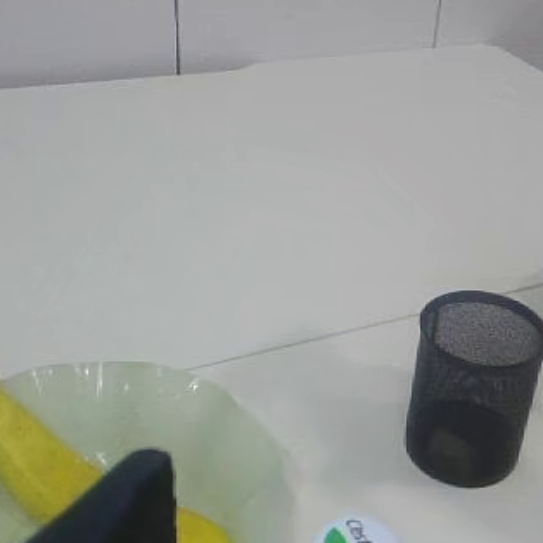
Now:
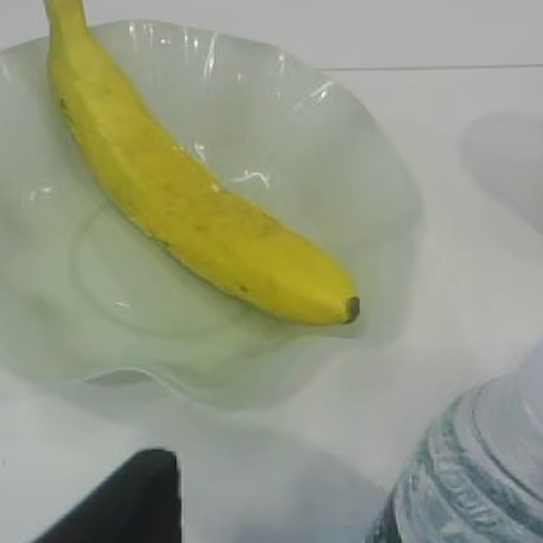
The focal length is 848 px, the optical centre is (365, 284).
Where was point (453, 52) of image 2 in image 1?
[310, 327]
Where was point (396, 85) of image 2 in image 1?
[265, 364]
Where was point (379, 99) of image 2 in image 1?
[252, 379]
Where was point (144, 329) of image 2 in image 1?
out of view
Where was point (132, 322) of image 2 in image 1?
out of view
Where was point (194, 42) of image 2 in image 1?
[85, 372]
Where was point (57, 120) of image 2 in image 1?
out of view
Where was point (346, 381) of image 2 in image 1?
out of view
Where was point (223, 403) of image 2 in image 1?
out of view
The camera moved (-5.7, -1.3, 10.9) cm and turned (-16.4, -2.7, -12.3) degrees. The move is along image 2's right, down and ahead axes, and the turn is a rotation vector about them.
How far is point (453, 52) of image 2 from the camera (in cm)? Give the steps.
Same point in image 1: (310, 327)
Lens distortion: small
Corrected for the turn = (310, 327) rotated by (16.4, 2.7, 12.3) degrees = (368, 74)
Shift in x = 368 - 453 = -85 px
Pixels from centre = 368 - 365 = 3 px
Depth = (focal length × move right - pixels from centre × move ahead) / shift = (848 × (-5.7) - 3 × 10.9) / (-85) = (-4833.6 - 32.7) / (-85) = -4866.3 / (-85) = 57.3 cm
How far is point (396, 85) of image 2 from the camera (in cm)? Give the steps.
Same point in image 1: (265, 364)
Lens distortion: small
Corrected for the turn = (265, 364) rotated by (16.4, 2.7, 12.3) degrees = (315, 102)
Shift in x = 315 - 396 = -81 px
Pixels from centre = 315 - 365 = -50 px
Depth = (focal length × move right - pixels from centre × move ahead) / shift = (848 × (-5.7) - (-50) × 10.9) / (-81) = (-4833.6 - (-545)) / (-81) = -4288.6 / (-81) = 52.9 cm
